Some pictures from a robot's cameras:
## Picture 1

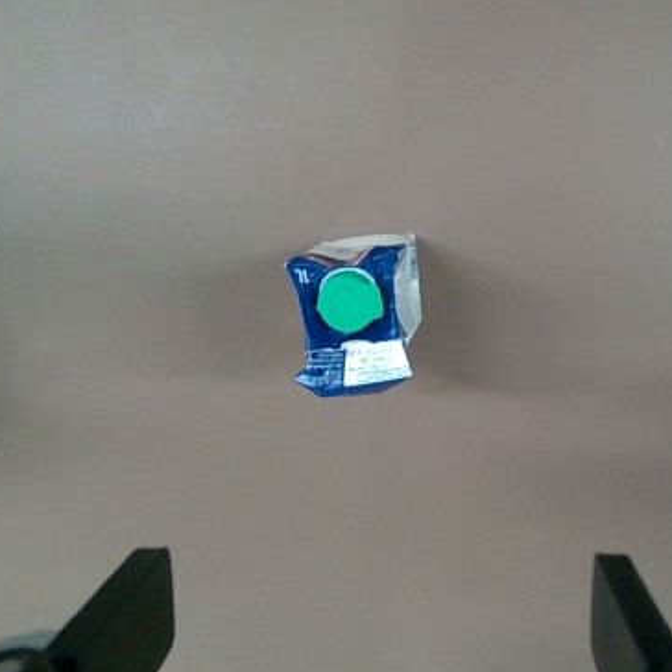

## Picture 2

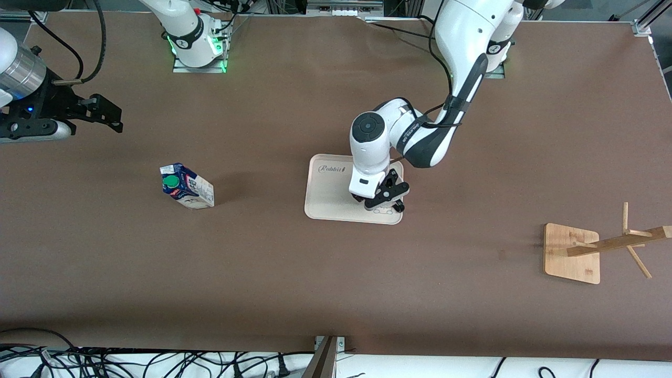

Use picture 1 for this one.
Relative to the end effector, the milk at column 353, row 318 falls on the left.
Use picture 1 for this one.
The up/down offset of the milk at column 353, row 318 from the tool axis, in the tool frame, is 3.2 centimetres up.
